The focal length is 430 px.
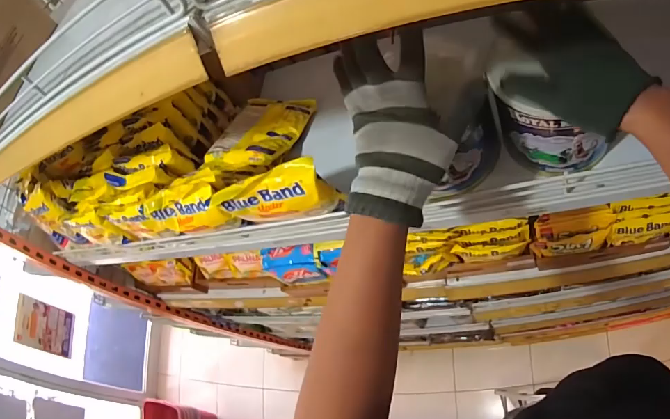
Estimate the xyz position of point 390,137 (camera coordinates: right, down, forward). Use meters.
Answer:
(0.051, -0.066, 0.390)

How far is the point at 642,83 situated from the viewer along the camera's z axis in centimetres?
30.3

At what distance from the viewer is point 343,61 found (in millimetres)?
408

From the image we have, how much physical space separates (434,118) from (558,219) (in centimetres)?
40.1

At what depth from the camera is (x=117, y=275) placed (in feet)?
3.807

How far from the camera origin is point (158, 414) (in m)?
2.314

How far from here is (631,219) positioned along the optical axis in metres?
0.583

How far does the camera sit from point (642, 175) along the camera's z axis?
42.5cm

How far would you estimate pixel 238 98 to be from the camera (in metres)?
0.813

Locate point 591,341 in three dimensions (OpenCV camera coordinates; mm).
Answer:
(1204, 680, 1741)

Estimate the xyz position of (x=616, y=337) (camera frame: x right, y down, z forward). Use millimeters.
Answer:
(1339, 673, 1712)

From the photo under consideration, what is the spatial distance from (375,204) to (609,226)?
0.472m

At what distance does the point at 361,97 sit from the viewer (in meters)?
0.408

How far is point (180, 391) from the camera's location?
9.026 feet
